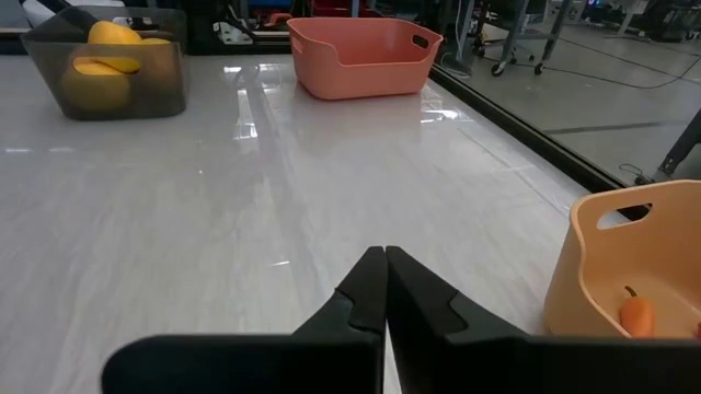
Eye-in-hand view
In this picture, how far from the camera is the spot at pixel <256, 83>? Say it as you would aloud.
fifty-three centimetres

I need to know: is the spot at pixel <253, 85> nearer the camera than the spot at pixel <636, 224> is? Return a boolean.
false

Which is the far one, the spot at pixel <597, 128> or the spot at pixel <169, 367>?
the spot at pixel <597, 128>

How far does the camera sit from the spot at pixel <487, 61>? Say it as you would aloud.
three hundred twenty-two centimetres

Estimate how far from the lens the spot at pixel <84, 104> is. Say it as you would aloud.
thirty-seven centimetres

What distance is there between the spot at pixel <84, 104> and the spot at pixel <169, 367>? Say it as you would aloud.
forty-four centimetres

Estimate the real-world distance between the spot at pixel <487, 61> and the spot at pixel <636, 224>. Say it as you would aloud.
three hundred forty-one centimetres

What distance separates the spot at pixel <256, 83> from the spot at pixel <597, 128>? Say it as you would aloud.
two hundred fifty-one centimetres

